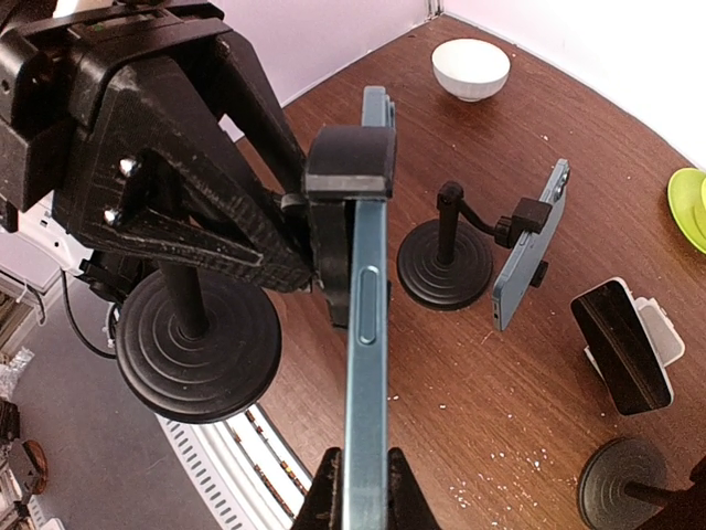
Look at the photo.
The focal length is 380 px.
[request] Please verify whether the lens is less than 29cm from the spot at (327, 434). Return a boolean.
[reply] false
[request] I'm trying to tell which is farther from the camera, the spot at (403, 293) or the spot at (205, 308).
[reply] The farther one is the spot at (403, 293).
[request] Need the farther of the spot at (61, 129) and the spot at (682, 258) from the camera.
[reply] My answer is the spot at (682, 258).
[request] Of the spot at (395, 197) and the spot at (469, 380), which is a longer way from the camera?
[reply] The farther one is the spot at (395, 197).
